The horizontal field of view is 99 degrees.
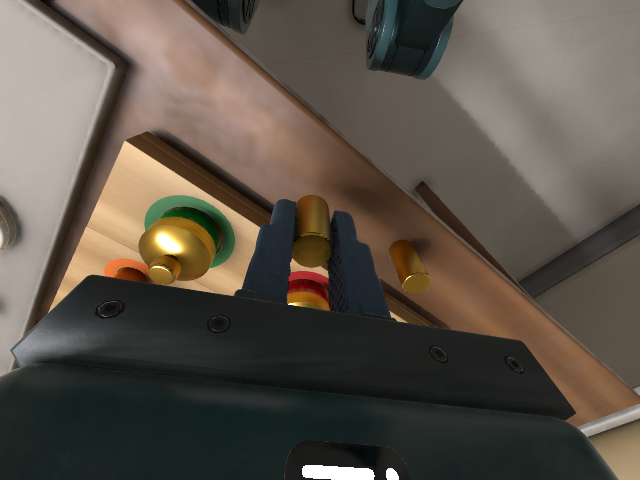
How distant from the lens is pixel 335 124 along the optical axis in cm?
90.5

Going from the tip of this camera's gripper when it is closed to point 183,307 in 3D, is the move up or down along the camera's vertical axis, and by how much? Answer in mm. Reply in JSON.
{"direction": "down", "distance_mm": 25}

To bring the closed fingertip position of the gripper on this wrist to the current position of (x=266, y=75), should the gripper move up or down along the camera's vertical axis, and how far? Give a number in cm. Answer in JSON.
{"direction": "up", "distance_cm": 8.5}

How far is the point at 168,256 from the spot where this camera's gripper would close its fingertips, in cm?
8.3

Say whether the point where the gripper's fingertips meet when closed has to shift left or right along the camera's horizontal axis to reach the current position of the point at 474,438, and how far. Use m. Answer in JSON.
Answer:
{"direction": "right", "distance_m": 0.033}

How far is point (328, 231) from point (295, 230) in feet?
0.05

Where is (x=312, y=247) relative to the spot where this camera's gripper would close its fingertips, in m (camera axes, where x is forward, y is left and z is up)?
(-0.026, -0.001, -0.014)

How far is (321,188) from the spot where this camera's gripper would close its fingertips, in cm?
5.2

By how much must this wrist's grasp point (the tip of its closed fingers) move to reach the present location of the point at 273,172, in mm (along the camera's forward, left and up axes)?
(37, 27, 36)

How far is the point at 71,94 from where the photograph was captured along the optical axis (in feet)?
0.52

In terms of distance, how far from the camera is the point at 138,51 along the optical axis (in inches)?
5.92

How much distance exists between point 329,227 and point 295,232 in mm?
18

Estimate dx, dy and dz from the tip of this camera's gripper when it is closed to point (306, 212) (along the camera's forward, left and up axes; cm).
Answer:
(-1.3, 0.2, 0.4)

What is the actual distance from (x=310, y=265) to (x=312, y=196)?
0.143 ft

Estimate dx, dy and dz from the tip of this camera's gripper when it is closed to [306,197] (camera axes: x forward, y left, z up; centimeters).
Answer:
(0.3, 0.3, 1.4)

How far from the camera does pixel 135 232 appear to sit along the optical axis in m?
0.18

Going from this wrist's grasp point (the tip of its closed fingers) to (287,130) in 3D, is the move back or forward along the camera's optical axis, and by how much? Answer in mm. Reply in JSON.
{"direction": "forward", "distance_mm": 22}

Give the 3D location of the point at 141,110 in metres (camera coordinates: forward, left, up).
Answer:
(0.166, 0.108, 0.078)

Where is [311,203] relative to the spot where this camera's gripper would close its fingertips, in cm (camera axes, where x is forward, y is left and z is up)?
(-0.4, 0.0, 0.9)

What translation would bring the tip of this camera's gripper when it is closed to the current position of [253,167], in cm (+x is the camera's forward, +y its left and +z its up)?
(3.5, 4.1, 3.9)
